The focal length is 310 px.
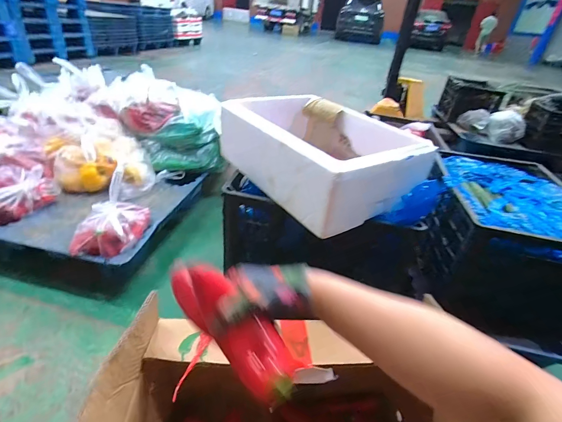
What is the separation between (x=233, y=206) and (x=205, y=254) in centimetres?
40.7

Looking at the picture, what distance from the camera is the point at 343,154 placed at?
882 millimetres

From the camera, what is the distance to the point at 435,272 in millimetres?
854

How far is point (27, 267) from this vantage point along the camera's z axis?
1027 millimetres

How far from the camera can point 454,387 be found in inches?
9.86

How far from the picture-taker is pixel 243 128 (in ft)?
2.361

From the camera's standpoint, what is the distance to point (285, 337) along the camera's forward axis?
0.546m

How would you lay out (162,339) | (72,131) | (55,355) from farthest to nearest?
(72,131) > (55,355) > (162,339)

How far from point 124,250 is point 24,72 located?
1152mm

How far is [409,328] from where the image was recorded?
0.276 metres

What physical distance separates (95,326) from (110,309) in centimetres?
6.0

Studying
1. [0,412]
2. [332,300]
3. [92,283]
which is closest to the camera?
[332,300]

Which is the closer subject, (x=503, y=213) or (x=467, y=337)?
(x=467, y=337)

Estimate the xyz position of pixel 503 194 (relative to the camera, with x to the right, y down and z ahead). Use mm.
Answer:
(613, -45, 848)

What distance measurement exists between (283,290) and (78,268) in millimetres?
1012

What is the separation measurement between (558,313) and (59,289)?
56.12 inches

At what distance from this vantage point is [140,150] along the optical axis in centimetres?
122.1

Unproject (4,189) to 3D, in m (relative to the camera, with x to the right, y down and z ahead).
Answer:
(-0.863, -0.068, 0.958)

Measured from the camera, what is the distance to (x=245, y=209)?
0.750m

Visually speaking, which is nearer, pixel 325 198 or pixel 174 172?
pixel 325 198

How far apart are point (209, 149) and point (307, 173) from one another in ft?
2.894

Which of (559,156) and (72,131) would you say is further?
(559,156)

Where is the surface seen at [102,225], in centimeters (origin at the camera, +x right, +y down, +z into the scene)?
(-50.8, 4.3, 87.7)
